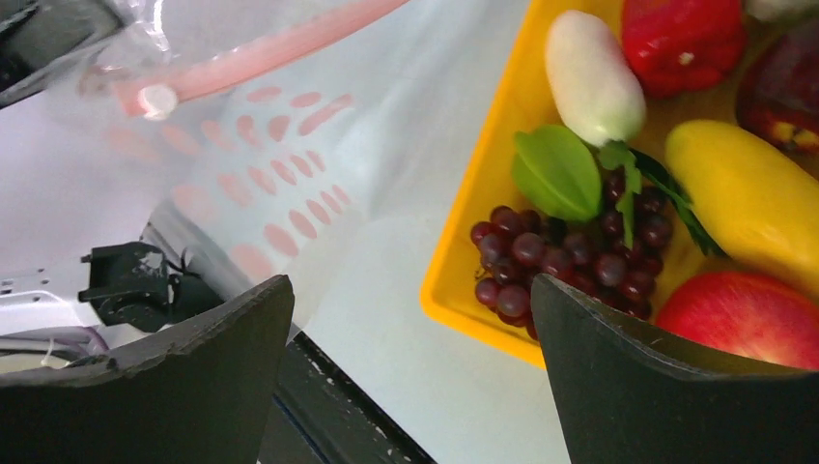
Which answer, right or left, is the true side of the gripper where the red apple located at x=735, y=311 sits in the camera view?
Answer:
Right
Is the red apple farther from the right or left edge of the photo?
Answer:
Left
